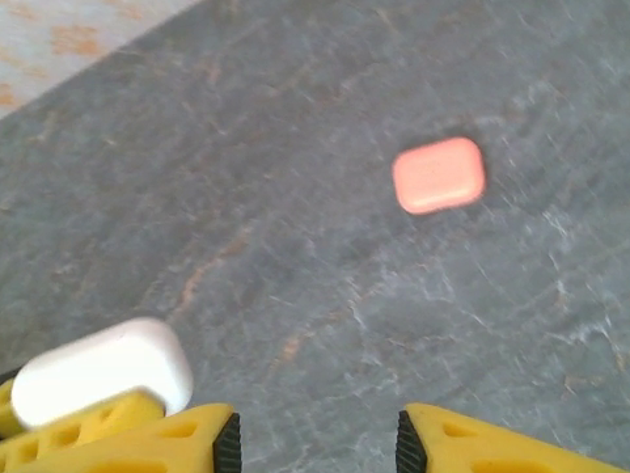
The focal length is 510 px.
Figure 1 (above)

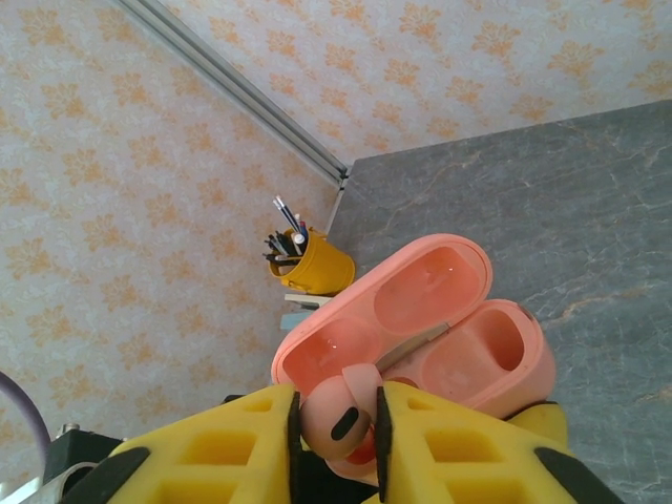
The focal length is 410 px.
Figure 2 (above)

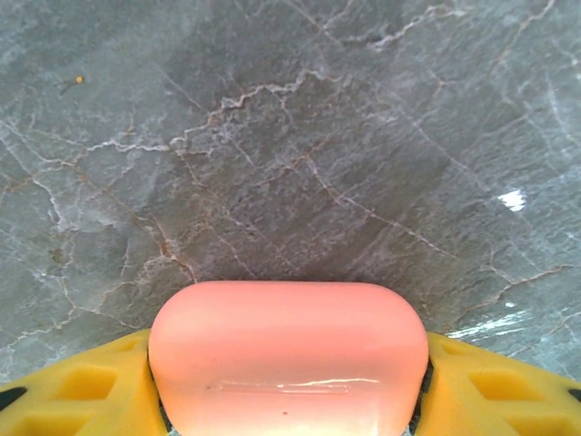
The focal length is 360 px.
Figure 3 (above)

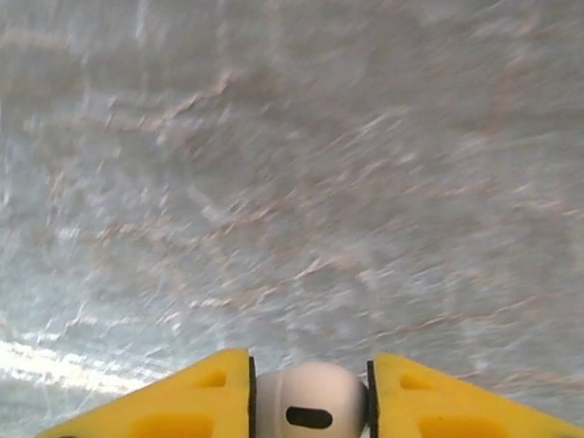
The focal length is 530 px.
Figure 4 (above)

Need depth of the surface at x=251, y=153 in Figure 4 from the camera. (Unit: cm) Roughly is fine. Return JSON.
{"result_cm": 15}
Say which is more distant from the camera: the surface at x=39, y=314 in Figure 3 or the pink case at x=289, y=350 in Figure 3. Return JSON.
{"result": "surface at x=39, y=314 in Figure 3"}
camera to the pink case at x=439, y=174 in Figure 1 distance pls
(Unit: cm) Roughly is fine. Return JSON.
{"result_cm": 34}
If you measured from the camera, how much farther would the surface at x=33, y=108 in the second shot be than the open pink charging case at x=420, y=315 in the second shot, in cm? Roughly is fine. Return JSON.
{"result_cm": 44}
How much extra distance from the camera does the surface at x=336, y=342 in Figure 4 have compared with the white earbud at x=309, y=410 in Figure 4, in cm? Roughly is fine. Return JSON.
{"result_cm": 8}
